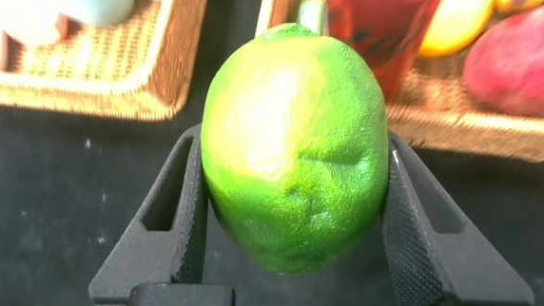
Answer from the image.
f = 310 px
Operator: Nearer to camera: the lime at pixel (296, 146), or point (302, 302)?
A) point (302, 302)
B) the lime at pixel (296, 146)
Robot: B
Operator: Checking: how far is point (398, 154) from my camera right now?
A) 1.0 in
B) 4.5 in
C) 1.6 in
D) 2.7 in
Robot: B
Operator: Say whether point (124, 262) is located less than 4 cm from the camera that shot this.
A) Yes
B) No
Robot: B
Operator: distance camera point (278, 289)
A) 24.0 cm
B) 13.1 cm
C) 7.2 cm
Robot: A
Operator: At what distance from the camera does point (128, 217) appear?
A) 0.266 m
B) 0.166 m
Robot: A
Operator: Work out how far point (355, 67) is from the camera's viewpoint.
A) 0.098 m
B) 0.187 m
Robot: A
